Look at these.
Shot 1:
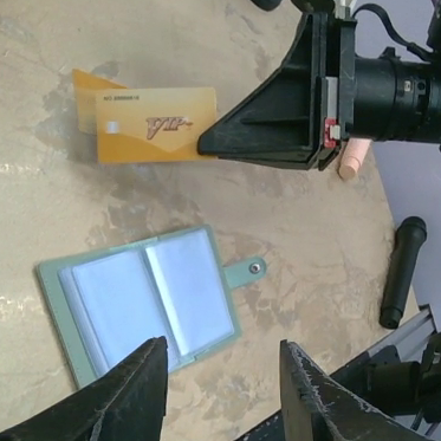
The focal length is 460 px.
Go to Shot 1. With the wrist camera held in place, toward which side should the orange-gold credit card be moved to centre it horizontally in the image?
right
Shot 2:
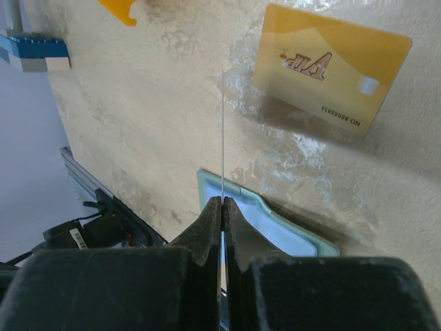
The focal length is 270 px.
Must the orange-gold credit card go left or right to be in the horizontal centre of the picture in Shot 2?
left
